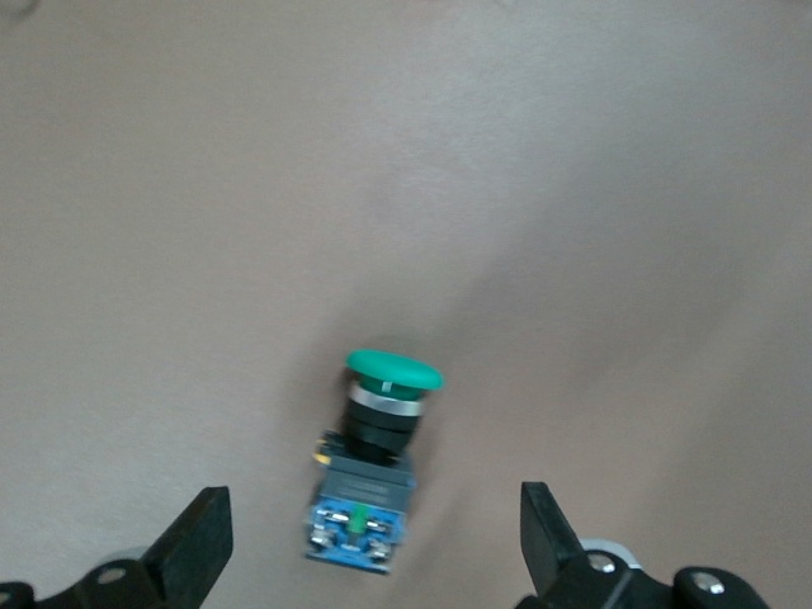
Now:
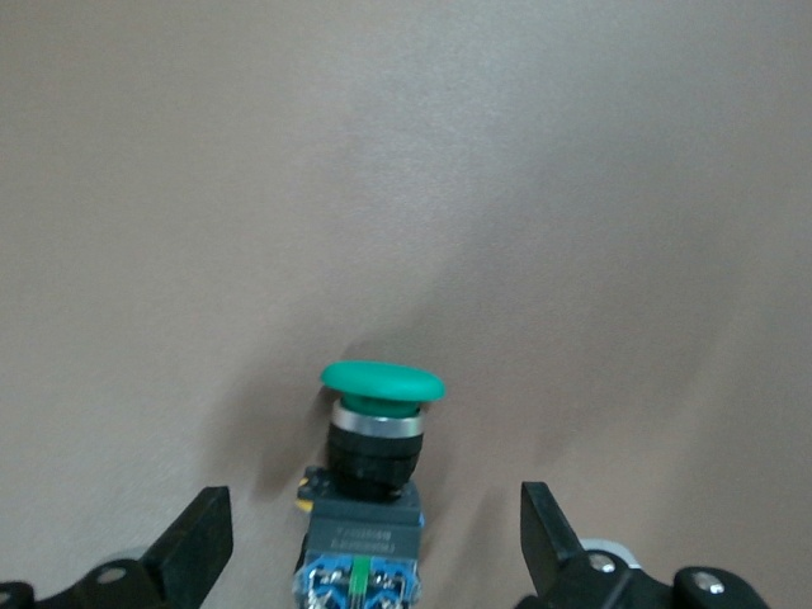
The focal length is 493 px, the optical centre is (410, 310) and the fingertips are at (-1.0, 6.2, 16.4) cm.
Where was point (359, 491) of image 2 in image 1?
[365, 453]
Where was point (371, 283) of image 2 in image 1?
[393, 288]
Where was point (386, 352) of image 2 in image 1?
[399, 346]
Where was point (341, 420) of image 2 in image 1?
[357, 396]
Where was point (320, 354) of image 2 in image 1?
[347, 341]
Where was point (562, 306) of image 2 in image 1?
[566, 313]
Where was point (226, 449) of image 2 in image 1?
[262, 408]
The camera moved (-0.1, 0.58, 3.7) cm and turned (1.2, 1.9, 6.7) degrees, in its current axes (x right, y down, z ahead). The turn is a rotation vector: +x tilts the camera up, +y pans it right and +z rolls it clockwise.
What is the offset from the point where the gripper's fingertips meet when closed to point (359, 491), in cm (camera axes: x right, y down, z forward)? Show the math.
Same point in image 1: (365, 453)
Lens distortion: small
With the camera's turn undone = (365, 453) rotated by (-1.2, -1.9, -6.7) degrees = (366, 470)
Disparity in y = 470 - 491 = -21 px
Pixels from centre = 470 - 310 = 160 px
Depth = (focal length * move down - pixels from centre * move ahead) / disparity = (493 * 0.58 - 160 * 3.7) / (-21) = (285.94 - 592) / (-21) = -306.06 / (-21) = 14.6 cm
Right of the camera = (x - centre x) * depth / focal length = (359 - 410) * 14.6 / 493 = -1.5 cm
Down from the camera = (y - centre y) * depth / focal length = (491 - 310) * 14.6 / 493 = 5.4 cm
From the fingertips = (right, down, depth) - fingertips = (-1.5, 5.4, 14.6) - (-1.0, 6.2, 16.4) = (-0.5, -0.8, -1.8) cm
Between the fingers? yes
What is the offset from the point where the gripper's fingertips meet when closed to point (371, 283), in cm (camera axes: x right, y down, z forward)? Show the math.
Same point in image 1: (393, 288)
Lens distortion: small
With the camera's turn undone = (393, 288) rotated by (-1.2, -1.9, -6.7) degrees = (375, 301)
Disparity in y = 301 - 283 = 18 px
Pixels from centre = 301 - 310 = -9 px
Depth = (focal length * move down - pixels from centre * move ahead) / disparity = (493 * 0.58 - (-9) * 3.7) / 18 = (285.94 - (-33.3)) / 18 = 319.24 / 18 = 17.7 cm
Right of the camera = (x - centre x) * depth / focal length = (371 - 410) * 17.7 / 493 = -1.4 cm
Down from the camera = (y - centre y) * depth / focal length = (283 - 310) * 17.7 / 493 = -1.0 cm
From the fingertips = (right, down, depth) - fingertips = (-1.4, -1.0, 17.7) - (-1.0, 6.2, 16.4) = (-0.4, -7.2, 1.3) cm
Between the fingers? no
